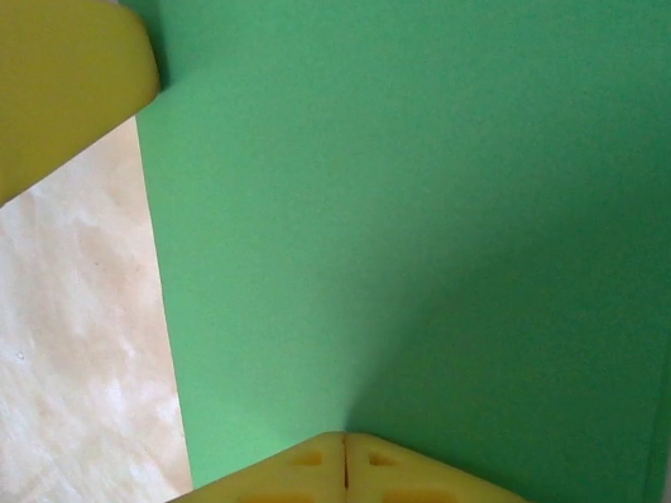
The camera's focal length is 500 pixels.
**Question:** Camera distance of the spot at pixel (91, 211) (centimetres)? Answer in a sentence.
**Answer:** Along the camera's viewing axis, the spot at pixel (91, 211) is 13.0 centimetres out.

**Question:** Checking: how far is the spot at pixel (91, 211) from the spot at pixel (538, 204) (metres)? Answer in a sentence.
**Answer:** The Euclidean distance from the spot at pixel (91, 211) to the spot at pixel (538, 204) measures 0.112 metres.

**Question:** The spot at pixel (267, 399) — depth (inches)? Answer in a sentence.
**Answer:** From the lens, the spot at pixel (267, 399) is about 4.0 inches away.

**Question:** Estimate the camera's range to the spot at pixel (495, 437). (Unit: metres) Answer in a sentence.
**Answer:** The z-distance from the camera to the spot at pixel (495, 437) is 0.073 metres.

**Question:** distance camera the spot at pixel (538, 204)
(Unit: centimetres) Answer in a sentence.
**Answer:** Along the camera's viewing axis, the spot at pixel (538, 204) is 6.2 centimetres out.

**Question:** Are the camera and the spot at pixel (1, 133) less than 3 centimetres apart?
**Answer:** no

